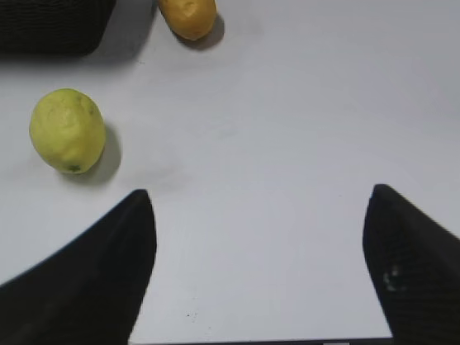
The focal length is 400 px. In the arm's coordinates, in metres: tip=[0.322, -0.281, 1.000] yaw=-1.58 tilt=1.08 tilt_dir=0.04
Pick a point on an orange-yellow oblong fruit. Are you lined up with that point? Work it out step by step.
Orange-yellow oblong fruit: pixel (187, 1)
Spot straight below the gripper: below the image
Offset right in the image: about -0.096 m
Offset up in the image: about 0.366 m
Image right, in the arm's axes = (cos(yaw), sin(yaw)) = (cos(-1.58), sin(-1.58)) = (-0.009, -1.000)
Image up, in the arm's axes = (-sin(yaw), cos(yaw)) = (1.000, -0.009)
Move = offset right * image right + offset up * image up = -0.096 * (-0.009, -1.000) + 0.366 * (1.000, -0.009) = (0.367, 0.093) m
Target = tip + move = (0.322, -0.281) + (0.367, 0.093) = (0.689, -0.188) m
Length of the move = sqrt(0.367^2 + 0.093^2) = 0.379 m
Lined up (within 0.02 m)? 0.379 >= 0.02, so no
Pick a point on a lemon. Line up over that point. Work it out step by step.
Lemon: pixel (68, 130)
Spot straight below the gripper: below the image
Offset right in the image: about -0.185 m
Offset up in the image: about 0.175 m
Image right, in the arm's axes = (cos(yaw), sin(yaw)) = (cos(-1.58), sin(-1.58)) = (-0.009, -1.000)
Image up, in the arm's axes = (-sin(yaw), cos(yaw)) = (1.000, -0.009)
Move = offset right * image right + offset up * image up = -0.185 * (-0.009, -1.000) + 0.175 * (1.000, -0.009) = (0.177, 0.183) m
Target = tip + move = (0.322, -0.281) + (0.177, 0.183) = (0.499, -0.098) m
Length of the move = sqrt(0.177^2 + 0.183^2) = 0.255 m
Lined up before moving (within 0.02 m)? 0.255 >= 0.02, so no
